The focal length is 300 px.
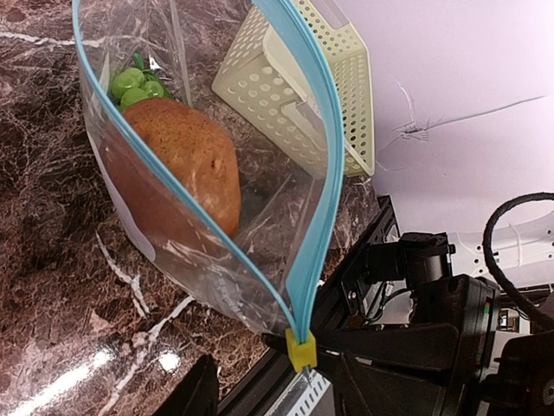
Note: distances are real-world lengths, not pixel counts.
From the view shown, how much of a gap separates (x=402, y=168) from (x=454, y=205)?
146 mm

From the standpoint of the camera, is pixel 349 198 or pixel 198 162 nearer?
pixel 198 162

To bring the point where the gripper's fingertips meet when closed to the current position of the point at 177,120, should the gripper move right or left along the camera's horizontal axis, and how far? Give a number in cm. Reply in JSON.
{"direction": "left", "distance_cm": 4.5}

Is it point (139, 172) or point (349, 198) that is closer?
point (139, 172)

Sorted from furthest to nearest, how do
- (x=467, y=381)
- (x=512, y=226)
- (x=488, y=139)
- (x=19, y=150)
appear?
(x=488, y=139)
(x=512, y=226)
(x=19, y=150)
(x=467, y=381)

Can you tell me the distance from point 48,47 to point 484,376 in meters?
0.339

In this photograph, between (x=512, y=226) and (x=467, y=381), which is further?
(x=512, y=226)

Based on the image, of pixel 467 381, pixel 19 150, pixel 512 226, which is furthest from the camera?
pixel 512 226

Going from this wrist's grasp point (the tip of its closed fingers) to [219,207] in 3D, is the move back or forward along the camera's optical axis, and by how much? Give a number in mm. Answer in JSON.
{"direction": "forward", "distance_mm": 45}

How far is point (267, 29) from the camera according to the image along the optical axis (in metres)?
0.228

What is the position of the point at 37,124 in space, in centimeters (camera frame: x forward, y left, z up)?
(15.5, 15.9, 5.8)

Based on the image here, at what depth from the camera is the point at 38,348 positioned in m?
0.134

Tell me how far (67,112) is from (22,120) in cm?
3.5

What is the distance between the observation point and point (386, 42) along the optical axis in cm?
49.7

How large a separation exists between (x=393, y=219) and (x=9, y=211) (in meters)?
0.658

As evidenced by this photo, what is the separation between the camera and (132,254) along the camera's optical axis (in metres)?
0.199

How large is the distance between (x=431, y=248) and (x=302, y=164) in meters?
0.208

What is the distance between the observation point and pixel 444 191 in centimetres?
56.4

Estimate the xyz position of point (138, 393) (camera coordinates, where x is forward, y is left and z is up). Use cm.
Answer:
(17.8, 9.7, -13.7)

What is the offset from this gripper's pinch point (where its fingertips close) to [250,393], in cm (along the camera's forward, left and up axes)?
(16.2, 2.1, -12.7)

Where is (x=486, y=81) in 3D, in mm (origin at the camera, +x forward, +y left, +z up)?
(418, -409, 240)

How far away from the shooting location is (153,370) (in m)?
0.191

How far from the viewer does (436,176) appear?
560 mm

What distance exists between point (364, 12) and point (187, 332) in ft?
2.047

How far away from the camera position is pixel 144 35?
228 mm

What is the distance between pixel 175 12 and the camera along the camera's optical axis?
257 millimetres

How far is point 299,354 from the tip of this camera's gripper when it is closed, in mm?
9
